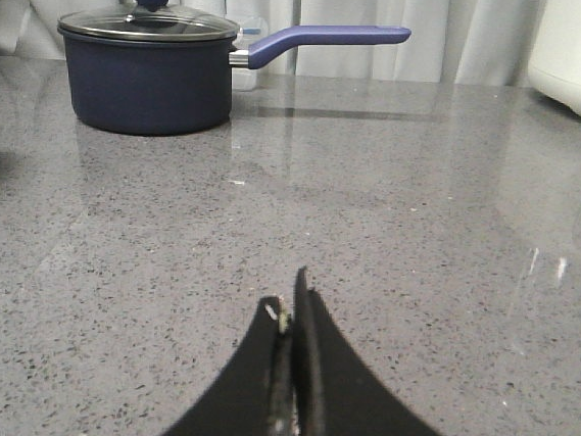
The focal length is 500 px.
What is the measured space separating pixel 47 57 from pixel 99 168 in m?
0.478

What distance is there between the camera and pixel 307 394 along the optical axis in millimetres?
80

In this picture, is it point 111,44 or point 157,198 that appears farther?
point 111,44

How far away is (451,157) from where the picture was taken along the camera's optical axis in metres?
0.463

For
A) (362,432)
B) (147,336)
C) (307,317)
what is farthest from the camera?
(147,336)

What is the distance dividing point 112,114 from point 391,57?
1.421 ft

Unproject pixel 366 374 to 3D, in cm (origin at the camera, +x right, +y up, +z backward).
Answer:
(1.2, -2.5, -8.1)

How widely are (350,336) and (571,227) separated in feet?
0.676

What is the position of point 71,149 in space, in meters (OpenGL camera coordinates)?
(-0.184, 0.058, -0.420)

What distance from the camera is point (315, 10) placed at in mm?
681

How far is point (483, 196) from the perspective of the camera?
15.30 inches

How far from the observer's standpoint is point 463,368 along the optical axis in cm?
22.6

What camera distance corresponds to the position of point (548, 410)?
0.208m

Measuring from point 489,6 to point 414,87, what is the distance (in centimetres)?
14.2

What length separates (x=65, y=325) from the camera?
0.232 m

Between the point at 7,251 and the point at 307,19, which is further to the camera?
the point at 307,19

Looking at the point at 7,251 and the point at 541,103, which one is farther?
the point at 541,103

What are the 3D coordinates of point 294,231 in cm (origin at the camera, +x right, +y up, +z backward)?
(0.3, -0.8, -32.3)

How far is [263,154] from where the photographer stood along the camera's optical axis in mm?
437

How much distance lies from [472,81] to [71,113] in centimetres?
54.5

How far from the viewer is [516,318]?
0.260 m

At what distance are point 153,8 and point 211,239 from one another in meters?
0.278

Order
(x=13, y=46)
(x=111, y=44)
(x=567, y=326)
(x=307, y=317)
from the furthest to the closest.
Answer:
(x=13, y=46) → (x=111, y=44) → (x=567, y=326) → (x=307, y=317)
